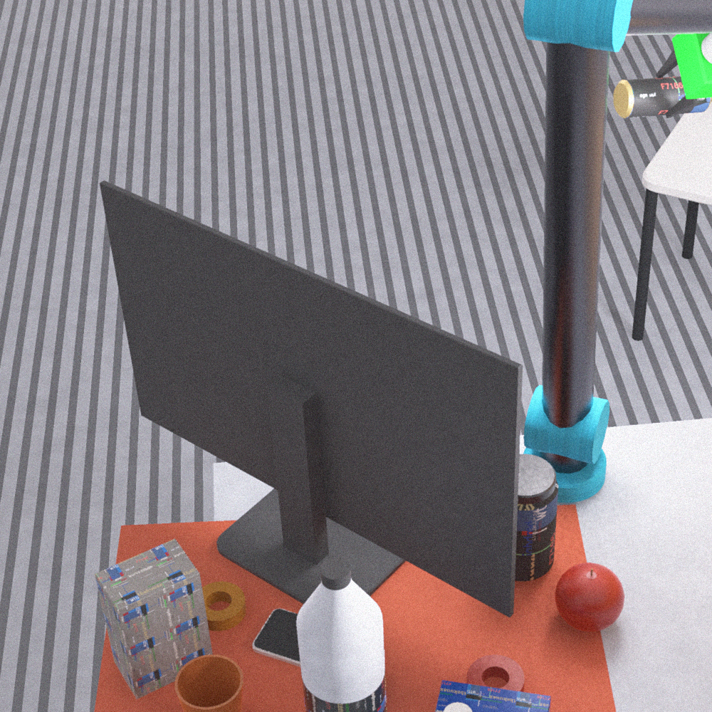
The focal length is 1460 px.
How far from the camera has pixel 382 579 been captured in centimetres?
183.4

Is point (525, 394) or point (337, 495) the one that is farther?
point (525, 394)

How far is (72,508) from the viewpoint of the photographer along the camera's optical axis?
3201mm

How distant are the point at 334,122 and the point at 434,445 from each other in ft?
9.729

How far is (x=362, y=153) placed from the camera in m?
4.310

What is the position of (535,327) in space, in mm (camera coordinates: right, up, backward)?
(446, 70, -3628)

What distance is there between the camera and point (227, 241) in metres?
1.659

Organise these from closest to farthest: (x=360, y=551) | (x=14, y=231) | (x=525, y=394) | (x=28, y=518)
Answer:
(x=360, y=551) → (x=28, y=518) → (x=525, y=394) → (x=14, y=231)

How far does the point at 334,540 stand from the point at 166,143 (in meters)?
2.718

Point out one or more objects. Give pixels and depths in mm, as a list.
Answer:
- monitor [322, 410]: 1715 mm
- bottle [341, 645]: 1457 mm

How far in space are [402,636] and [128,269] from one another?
22.22 inches

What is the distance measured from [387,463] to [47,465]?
1.791 metres

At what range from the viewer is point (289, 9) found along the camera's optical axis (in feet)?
16.654

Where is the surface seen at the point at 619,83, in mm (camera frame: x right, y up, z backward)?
(371, 384, -2060)

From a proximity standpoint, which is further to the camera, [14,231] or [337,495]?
[14,231]

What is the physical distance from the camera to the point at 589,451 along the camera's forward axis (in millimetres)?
1875

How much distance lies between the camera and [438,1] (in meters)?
5.078

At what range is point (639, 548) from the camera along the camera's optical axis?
1869mm
